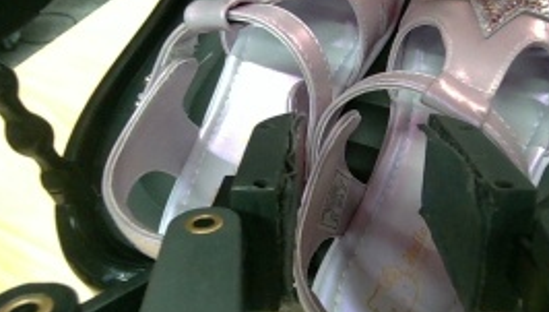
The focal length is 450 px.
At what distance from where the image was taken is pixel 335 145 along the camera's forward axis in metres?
0.140

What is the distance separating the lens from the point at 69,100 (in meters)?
0.434

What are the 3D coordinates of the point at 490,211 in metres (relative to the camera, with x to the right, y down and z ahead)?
(0.038, 0.010, 0.076)

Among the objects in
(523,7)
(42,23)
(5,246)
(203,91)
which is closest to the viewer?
(523,7)

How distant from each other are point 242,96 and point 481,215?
12.8 centimetres

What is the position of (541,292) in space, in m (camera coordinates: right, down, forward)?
(0.044, 0.022, 0.071)

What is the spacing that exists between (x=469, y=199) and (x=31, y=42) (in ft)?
5.625

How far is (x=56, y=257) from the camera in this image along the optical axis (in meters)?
0.325

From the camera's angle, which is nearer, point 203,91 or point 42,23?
point 203,91

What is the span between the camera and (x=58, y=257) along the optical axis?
325mm

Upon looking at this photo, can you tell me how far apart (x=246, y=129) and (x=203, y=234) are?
0.117m

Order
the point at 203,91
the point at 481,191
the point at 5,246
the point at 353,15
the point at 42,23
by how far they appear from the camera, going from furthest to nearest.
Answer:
the point at 42,23 → the point at 5,246 → the point at 203,91 → the point at 353,15 → the point at 481,191

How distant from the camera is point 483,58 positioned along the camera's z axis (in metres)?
0.136

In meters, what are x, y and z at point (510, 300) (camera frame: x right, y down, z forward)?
(0.044, 0.027, 0.080)

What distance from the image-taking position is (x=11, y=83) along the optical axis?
16.9cm

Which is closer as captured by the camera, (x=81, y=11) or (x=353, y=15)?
(x=353, y=15)

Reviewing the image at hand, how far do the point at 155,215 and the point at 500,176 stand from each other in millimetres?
163

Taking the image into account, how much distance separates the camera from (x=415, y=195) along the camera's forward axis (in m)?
0.152

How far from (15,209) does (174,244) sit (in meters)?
0.337

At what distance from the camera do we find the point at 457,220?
88 mm

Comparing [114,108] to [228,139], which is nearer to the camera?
[228,139]

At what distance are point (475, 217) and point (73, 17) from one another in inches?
67.37

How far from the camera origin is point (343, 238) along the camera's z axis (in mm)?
155
